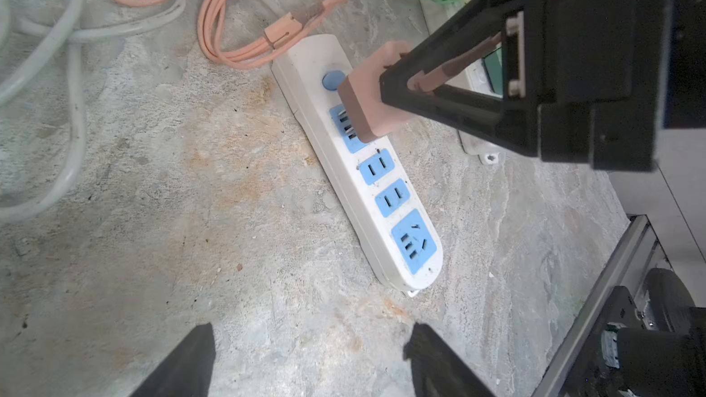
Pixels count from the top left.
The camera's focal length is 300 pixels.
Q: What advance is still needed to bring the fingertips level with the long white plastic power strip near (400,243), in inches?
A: 4.0in
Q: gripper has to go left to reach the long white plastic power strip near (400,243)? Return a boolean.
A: false
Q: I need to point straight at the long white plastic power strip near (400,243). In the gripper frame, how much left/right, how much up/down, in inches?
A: 2.3in to the right / 2.1in down
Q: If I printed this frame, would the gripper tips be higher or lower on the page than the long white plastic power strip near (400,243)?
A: lower
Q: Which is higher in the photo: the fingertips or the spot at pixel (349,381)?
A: the fingertips
